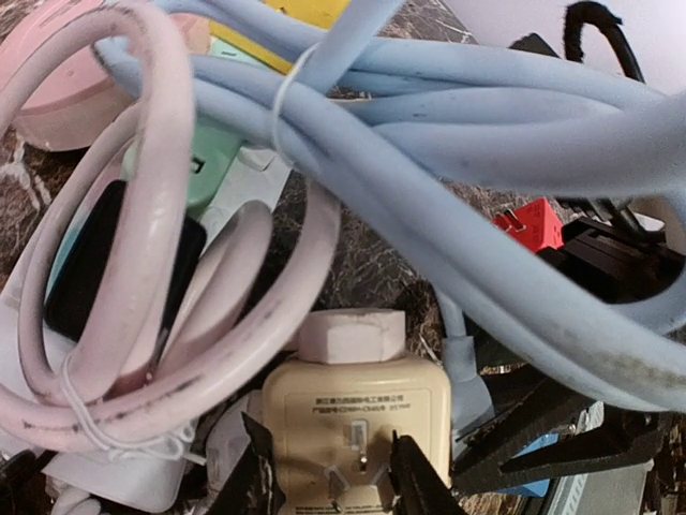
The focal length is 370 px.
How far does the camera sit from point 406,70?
7.2cm

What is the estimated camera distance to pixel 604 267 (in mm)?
104

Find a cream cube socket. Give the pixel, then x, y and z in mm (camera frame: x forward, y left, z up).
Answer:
[354,408], at (95, -6, -41)

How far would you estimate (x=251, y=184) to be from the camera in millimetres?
147

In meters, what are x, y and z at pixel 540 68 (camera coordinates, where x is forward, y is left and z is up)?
(0.066, -0.046, 0.043)

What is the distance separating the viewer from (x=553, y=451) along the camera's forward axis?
99mm

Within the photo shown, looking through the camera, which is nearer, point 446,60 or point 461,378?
point 446,60

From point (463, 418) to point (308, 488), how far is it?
6.5cm

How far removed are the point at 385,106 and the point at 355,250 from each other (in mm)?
136

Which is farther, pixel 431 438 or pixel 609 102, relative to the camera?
pixel 431 438

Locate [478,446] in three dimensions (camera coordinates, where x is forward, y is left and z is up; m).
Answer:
(0.099, -0.045, -0.059)

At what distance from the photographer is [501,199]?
33.9 cm

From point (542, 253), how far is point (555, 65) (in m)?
0.09

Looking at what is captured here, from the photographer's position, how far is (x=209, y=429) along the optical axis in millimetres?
127

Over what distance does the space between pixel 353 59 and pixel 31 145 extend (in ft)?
0.49

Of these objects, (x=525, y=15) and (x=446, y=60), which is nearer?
(x=446, y=60)

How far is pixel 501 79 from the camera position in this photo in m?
0.07

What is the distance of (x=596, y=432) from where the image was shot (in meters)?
0.10

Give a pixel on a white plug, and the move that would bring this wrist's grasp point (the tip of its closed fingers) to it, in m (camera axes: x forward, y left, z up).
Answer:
(351, 336), offset (0.008, -0.002, 0.033)
